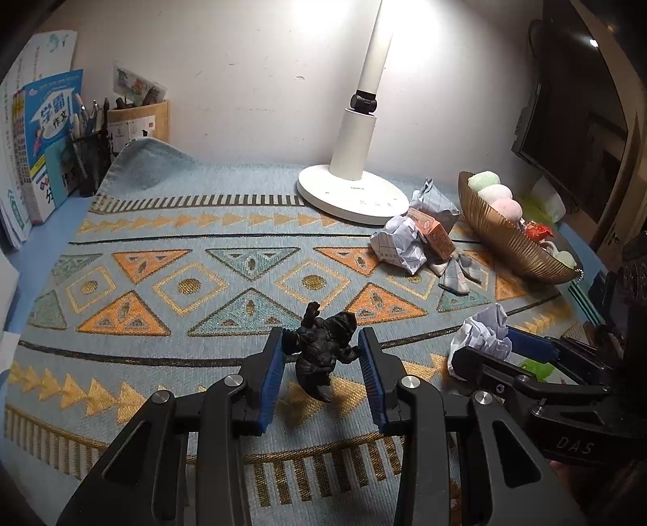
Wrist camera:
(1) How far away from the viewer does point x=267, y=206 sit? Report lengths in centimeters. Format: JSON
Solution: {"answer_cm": 27.4}
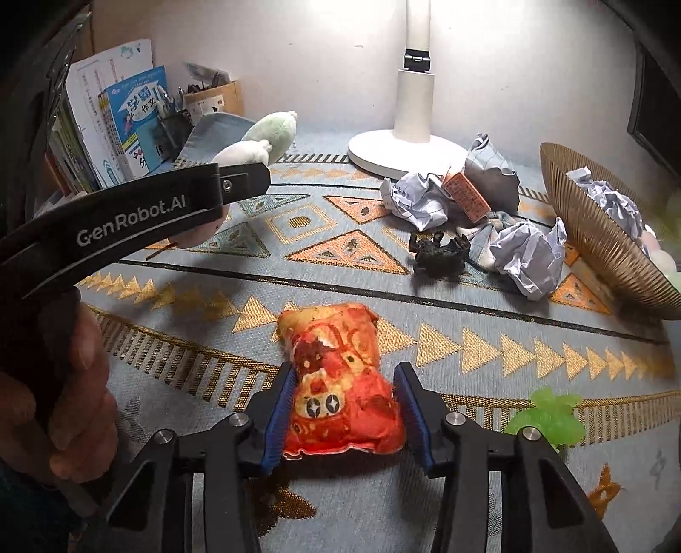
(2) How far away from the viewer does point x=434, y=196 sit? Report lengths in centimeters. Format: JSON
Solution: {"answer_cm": 18.5}
